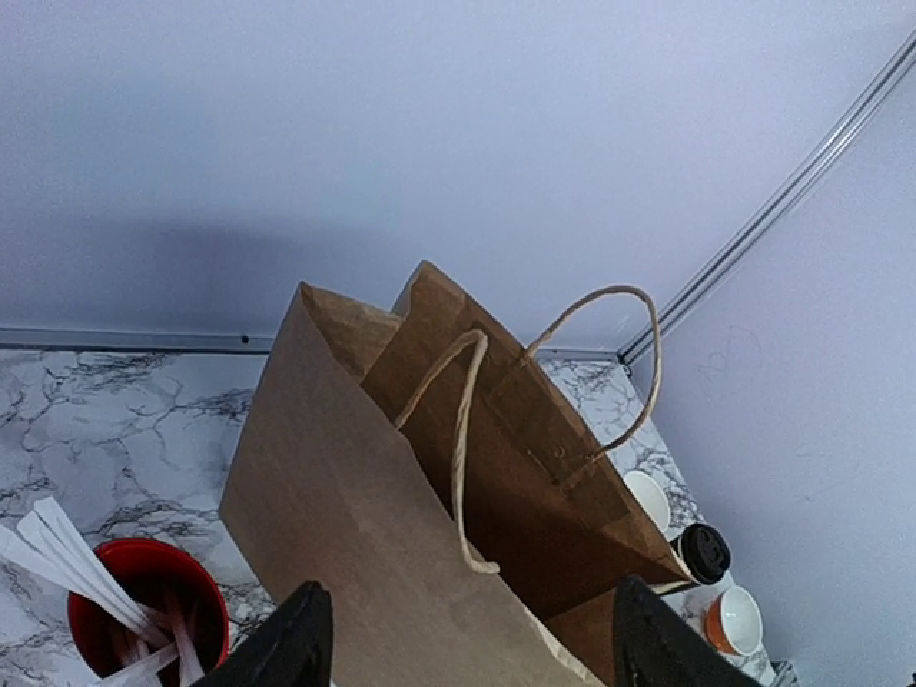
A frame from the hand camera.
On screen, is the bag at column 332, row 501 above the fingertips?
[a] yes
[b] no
a
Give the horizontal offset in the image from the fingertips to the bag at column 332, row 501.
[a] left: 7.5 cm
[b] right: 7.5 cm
a
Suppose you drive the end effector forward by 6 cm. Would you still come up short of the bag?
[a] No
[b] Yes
b
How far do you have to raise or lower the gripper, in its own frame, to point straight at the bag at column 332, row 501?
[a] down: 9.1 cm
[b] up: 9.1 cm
a
